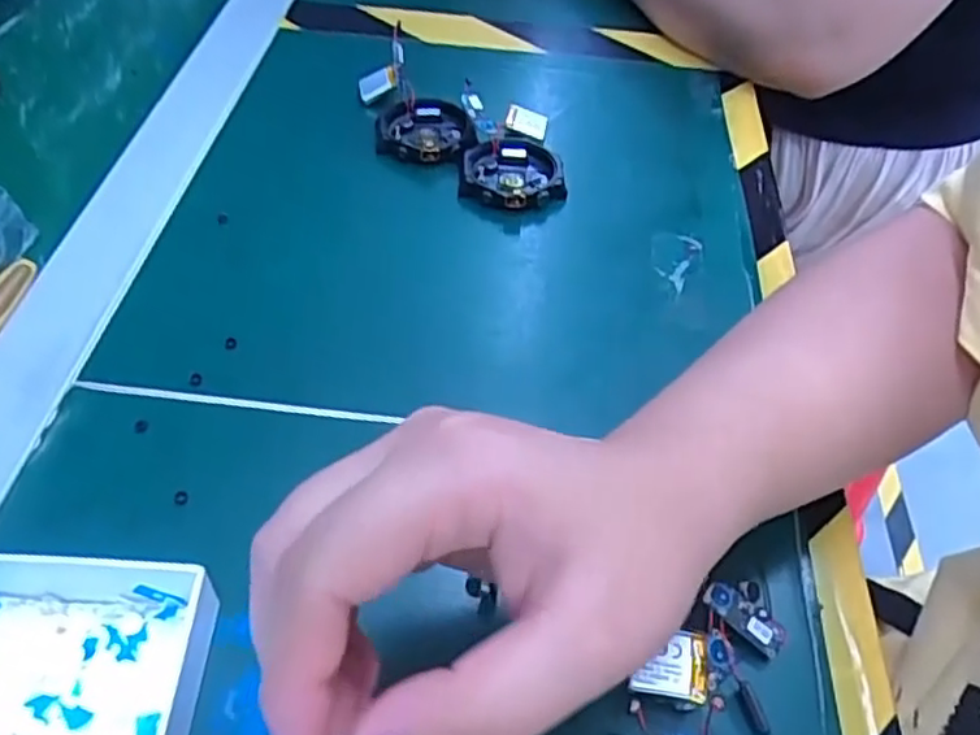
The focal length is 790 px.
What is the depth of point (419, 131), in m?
0.42
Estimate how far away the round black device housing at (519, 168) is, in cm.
41.5
